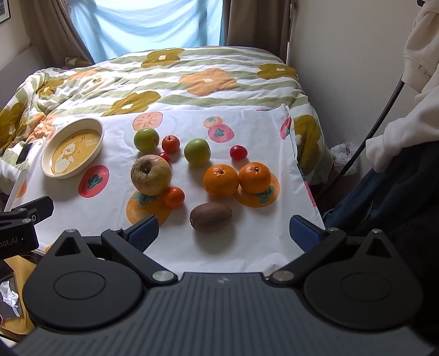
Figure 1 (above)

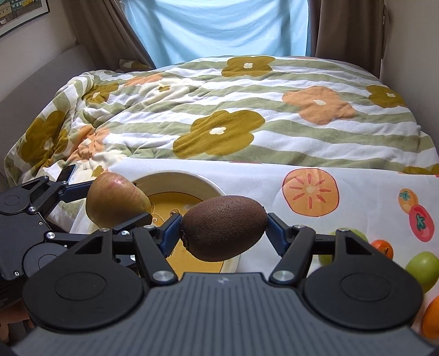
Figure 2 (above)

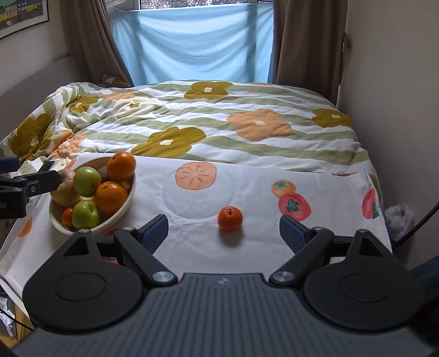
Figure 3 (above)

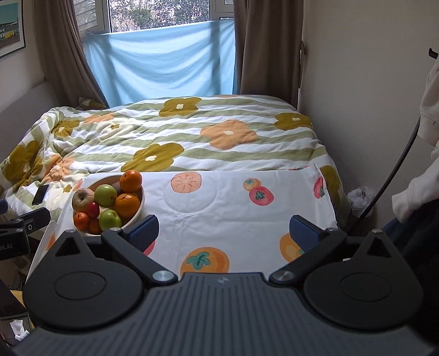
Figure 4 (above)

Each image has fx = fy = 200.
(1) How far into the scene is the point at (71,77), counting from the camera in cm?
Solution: 130.2 cm
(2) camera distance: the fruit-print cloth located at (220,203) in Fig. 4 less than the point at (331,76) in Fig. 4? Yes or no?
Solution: yes
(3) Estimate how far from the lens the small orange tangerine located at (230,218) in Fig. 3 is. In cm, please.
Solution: 29.0 cm
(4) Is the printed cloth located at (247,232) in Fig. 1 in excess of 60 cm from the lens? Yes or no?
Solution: no
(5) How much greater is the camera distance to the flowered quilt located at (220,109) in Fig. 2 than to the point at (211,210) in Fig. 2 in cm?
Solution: 61.2 cm
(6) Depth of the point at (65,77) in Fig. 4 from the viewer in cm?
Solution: 126.9 cm
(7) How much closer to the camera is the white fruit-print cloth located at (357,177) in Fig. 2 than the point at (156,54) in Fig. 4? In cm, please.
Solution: 115.3 cm
